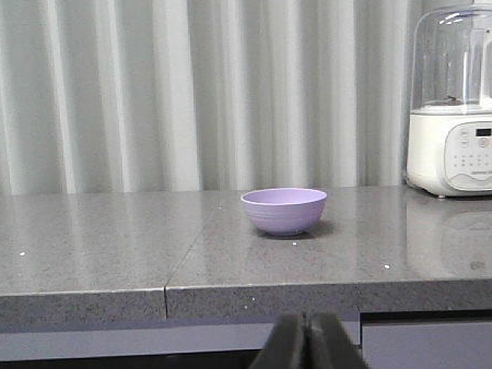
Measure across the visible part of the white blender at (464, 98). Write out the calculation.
Physical size ≈ 35.5 cm
Opposite edges: (464, 7), (464, 194)
Size in the image = 194 - 7 = 187 px
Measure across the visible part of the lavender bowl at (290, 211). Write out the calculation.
Physical size ≈ 11.3 cm
Opposite edges: (245, 211), (321, 211)
Size in the image = 321 - 245 = 76 px
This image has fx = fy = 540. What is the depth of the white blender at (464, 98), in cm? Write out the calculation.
Depth = focal length · physical size / size in the image = 540 · 35.5 / 187 = 102.5 cm
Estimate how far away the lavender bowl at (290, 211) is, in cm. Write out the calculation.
Depth = focal length · physical size / size in the image = 540 · 11.3 / 76 = 80.3 cm
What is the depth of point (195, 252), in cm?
74.5
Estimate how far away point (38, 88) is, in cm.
121.2
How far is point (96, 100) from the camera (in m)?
1.225
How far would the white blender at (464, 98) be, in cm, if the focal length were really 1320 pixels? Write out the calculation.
Depth = focal length · physical size / size in the image = 1320 · 35.5 / 187 = 250.6 cm
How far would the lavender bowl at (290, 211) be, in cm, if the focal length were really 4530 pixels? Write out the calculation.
Depth = focal length · physical size / size in the image = 4530 · 11.3 / 76 = 673.5 cm
